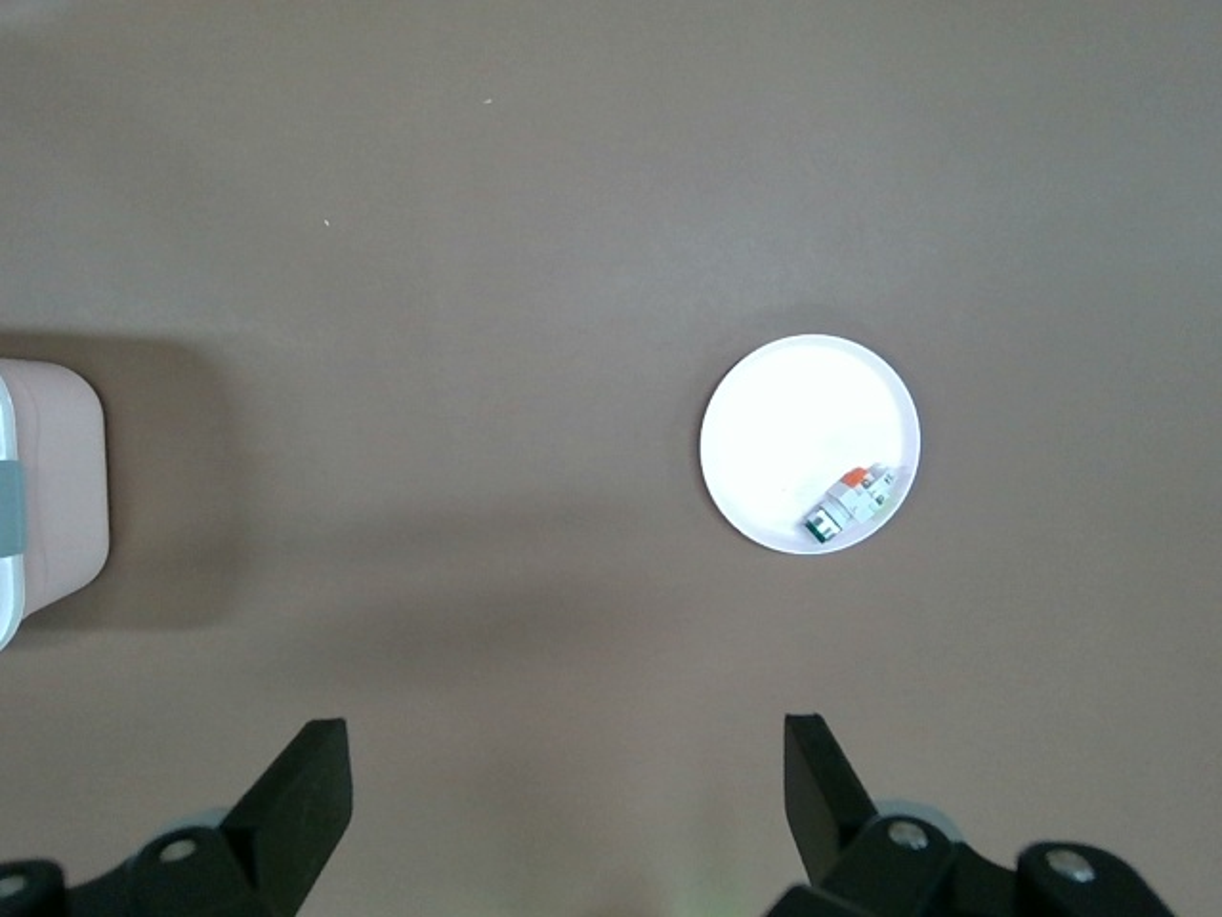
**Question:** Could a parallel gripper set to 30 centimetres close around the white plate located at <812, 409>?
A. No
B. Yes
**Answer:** B

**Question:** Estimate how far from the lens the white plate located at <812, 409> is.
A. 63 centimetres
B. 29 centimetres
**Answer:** A

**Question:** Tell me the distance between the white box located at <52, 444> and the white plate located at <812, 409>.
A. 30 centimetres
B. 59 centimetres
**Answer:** B

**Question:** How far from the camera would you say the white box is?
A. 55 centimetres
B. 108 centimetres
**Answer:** A

